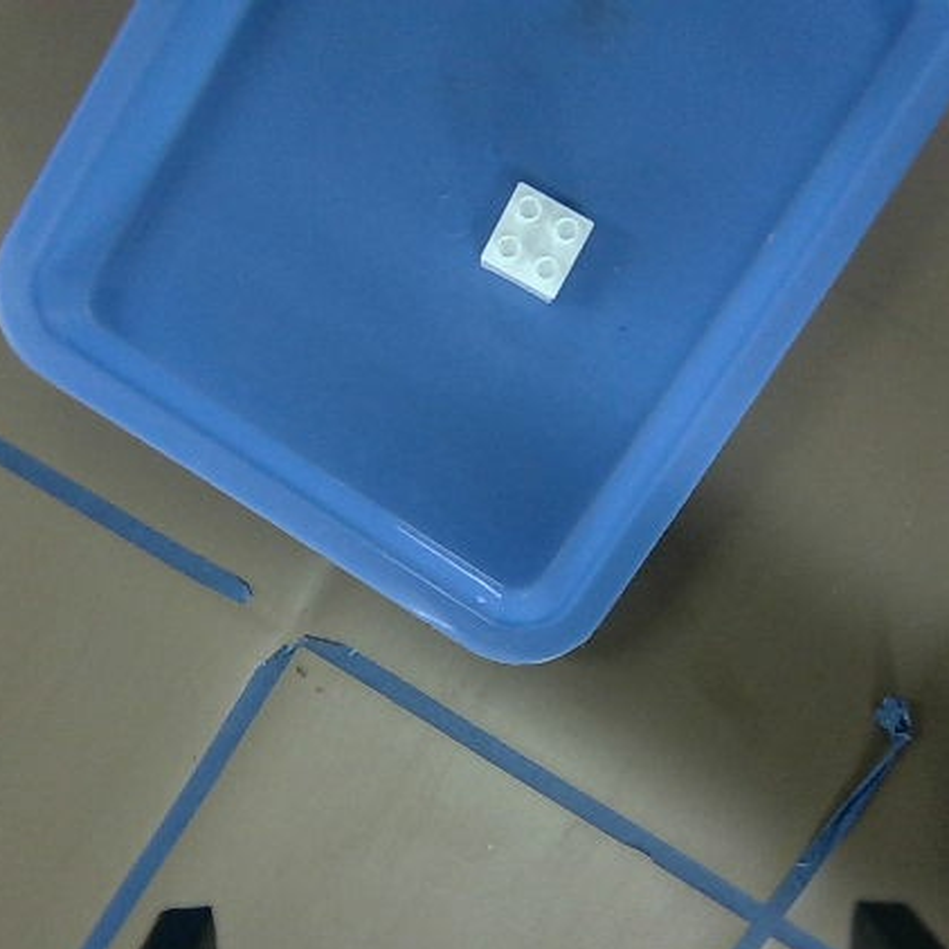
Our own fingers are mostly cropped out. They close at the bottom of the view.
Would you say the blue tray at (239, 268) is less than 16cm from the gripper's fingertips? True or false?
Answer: false
